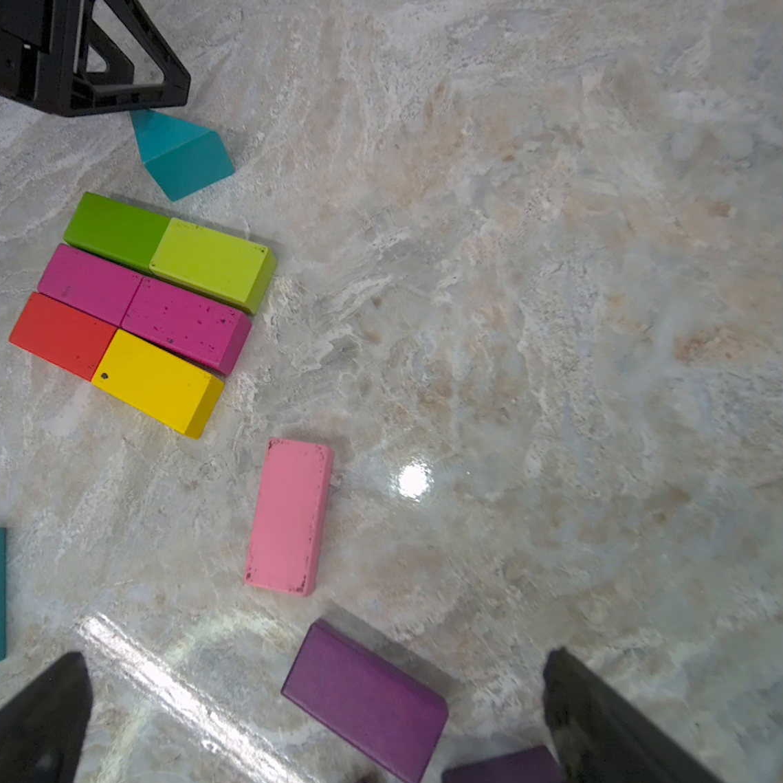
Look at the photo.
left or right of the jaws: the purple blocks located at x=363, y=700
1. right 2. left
1
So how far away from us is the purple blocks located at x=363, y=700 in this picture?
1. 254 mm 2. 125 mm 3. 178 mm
3
